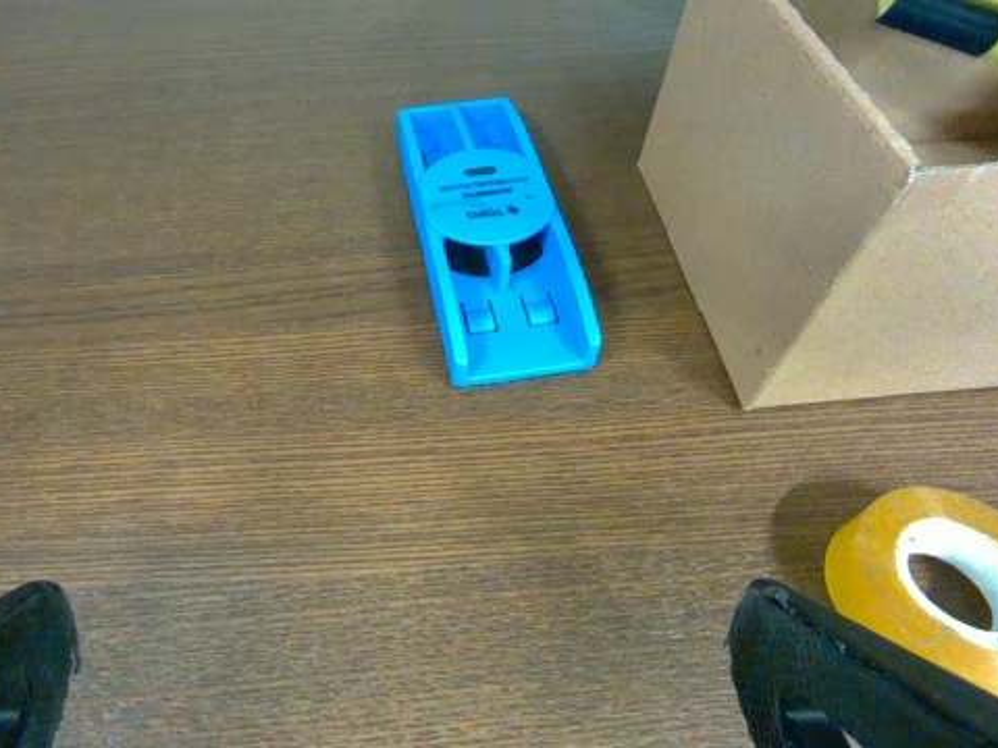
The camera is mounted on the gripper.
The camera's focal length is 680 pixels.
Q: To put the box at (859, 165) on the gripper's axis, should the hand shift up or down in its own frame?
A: Up.
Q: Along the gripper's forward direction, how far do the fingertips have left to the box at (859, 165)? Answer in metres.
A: 0.101 m.
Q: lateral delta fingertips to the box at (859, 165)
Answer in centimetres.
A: Right 11.2 cm.
